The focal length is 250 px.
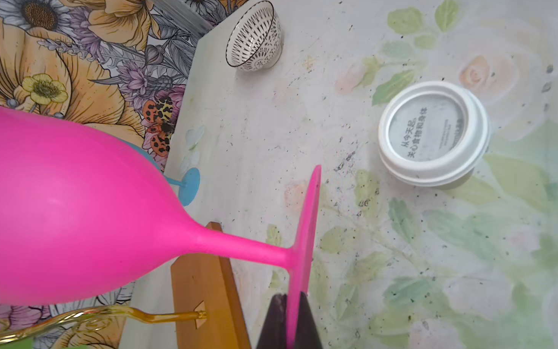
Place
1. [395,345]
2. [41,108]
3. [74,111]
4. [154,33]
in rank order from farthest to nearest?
[154,33] > [74,111] > [41,108] > [395,345]

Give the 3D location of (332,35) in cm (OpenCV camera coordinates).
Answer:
(8.1, -19.5, 37.1)

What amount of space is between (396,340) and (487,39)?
269 mm

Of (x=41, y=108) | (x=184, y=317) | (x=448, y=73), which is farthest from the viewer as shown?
(x=41, y=108)

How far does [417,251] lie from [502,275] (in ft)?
0.190

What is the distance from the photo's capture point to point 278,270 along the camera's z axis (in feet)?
1.060

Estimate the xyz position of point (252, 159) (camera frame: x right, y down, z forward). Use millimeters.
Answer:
(-42, -24, 416)

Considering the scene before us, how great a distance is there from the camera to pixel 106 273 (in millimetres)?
104

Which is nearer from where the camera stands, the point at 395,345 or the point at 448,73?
the point at 395,345

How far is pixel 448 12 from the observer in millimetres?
261

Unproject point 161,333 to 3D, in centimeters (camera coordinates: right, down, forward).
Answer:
(-19.7, 24.9, 45.3)

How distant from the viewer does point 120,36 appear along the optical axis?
62.9 cm

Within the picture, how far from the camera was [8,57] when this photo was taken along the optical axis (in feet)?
1.595

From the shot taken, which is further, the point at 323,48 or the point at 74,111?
the point at 74,111

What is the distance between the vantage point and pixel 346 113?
1.038ft

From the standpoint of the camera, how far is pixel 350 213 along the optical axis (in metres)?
0.278

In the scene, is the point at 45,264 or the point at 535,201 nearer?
the point at 45,264

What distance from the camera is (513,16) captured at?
0.719 feet

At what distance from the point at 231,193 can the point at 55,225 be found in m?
0.339

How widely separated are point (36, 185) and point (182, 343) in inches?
14.29

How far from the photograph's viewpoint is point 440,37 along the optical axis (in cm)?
26.1

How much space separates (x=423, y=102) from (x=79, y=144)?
20.6cm

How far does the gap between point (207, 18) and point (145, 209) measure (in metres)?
0.809
